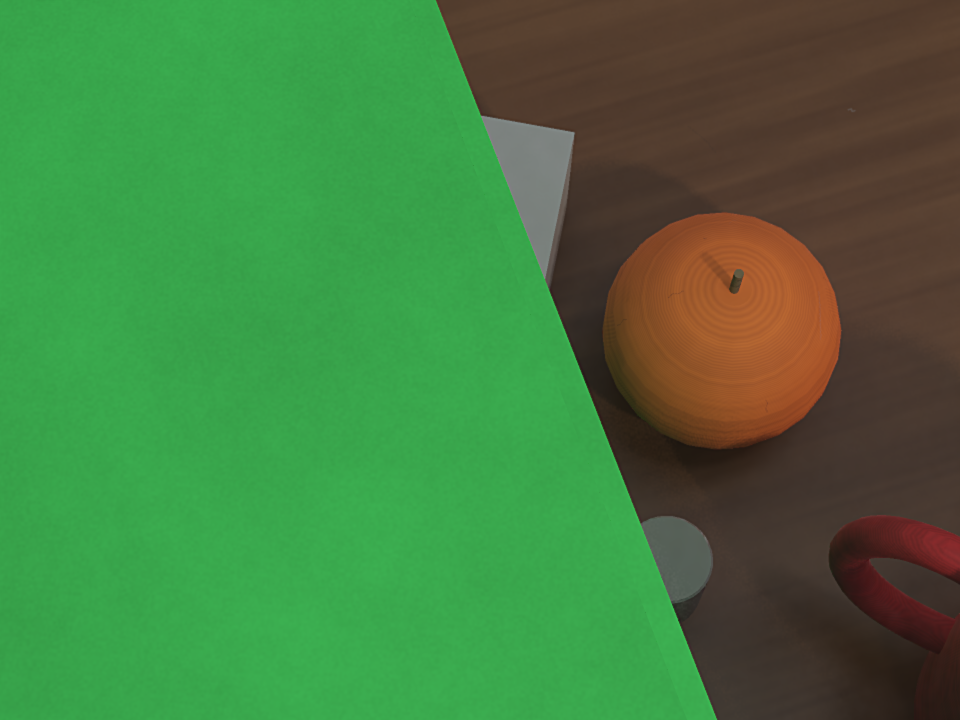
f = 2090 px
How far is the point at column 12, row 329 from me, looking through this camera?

31.6 centimetres, roughly.

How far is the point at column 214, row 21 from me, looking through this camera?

33.5 centimetres, roughly.

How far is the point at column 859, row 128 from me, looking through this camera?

60.5 centimetres, roughly.

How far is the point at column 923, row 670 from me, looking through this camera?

54.4 centimetres, roughly.

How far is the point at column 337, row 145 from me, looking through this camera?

32.7 centimetres, roughly.

